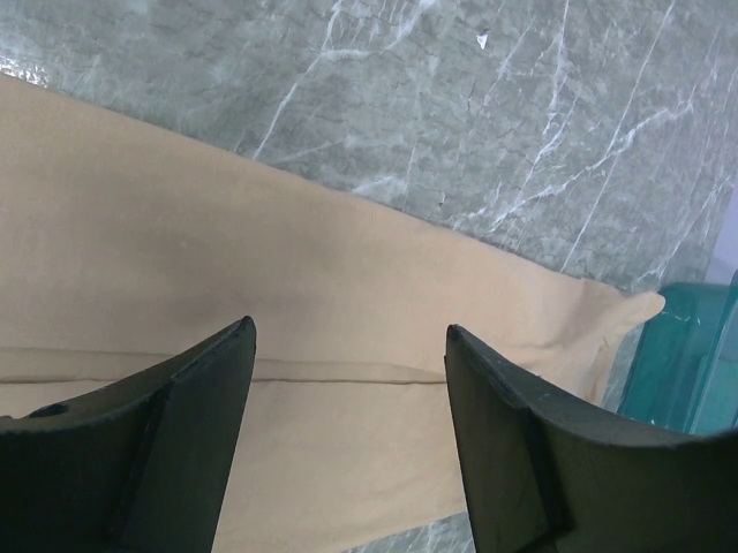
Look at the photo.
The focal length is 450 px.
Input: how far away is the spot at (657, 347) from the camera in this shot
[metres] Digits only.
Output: 0.551
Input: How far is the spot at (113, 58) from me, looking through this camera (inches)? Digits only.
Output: 6.7
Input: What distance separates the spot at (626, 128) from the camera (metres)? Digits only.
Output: 0.424
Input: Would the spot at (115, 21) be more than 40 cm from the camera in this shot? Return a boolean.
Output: False
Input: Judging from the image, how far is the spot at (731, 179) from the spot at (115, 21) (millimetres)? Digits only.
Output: 786
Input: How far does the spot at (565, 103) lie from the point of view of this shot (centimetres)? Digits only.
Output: 35.6
